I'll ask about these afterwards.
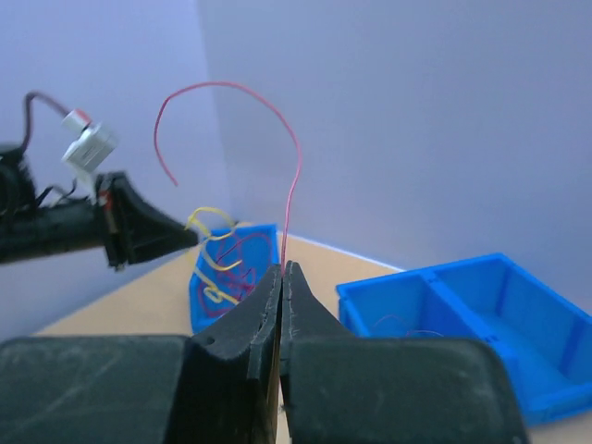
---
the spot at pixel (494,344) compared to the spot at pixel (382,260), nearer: the spot at pixel (494,344)
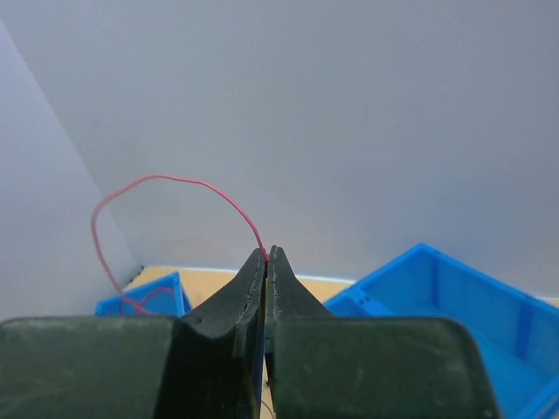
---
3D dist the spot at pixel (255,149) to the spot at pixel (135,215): 407 mm
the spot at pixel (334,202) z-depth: 607 mm
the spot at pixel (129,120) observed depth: 697 mm
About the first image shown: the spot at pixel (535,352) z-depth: 556 mm
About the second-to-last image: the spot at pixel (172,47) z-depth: 831 mm
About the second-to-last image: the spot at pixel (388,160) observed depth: 714 mm
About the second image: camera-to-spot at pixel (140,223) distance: 856 mm
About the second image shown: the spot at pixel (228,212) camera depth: 719 mm
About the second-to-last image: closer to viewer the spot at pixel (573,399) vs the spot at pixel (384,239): the spot at pixel (573,399)
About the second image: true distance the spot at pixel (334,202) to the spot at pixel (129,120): 446 mm
